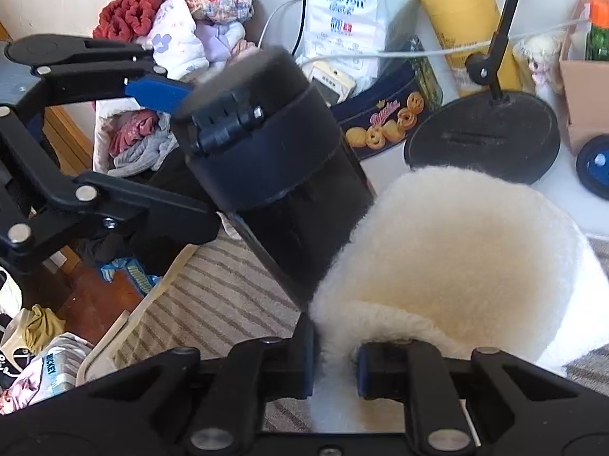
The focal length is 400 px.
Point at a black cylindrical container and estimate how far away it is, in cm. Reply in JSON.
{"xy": [262, 141], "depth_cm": 13.0}
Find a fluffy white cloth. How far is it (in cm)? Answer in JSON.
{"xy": [458, 259], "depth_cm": 12.2}
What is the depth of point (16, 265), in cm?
9.7
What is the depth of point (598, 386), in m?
0.179
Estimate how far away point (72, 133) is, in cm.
271.3
